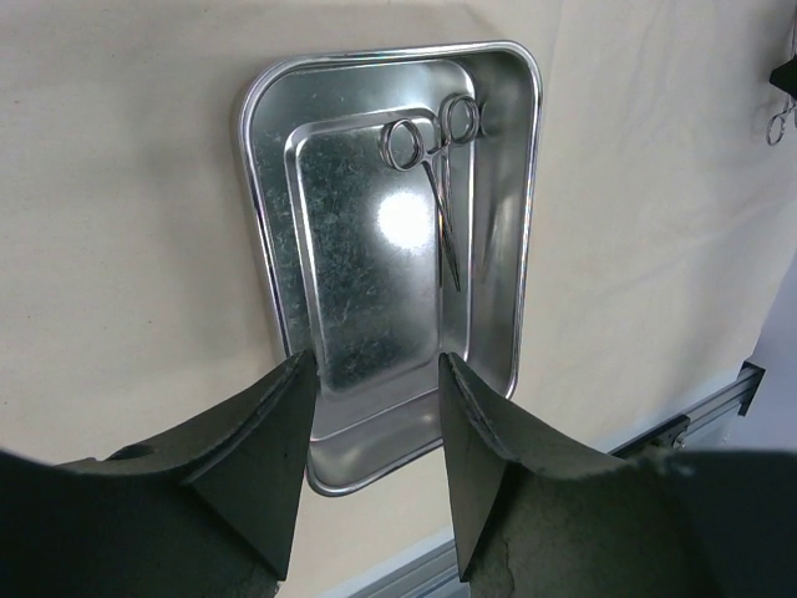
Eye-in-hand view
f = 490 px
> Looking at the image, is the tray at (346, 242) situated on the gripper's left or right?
left
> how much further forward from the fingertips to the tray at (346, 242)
0.121m
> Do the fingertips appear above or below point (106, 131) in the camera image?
below
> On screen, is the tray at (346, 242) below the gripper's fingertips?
no
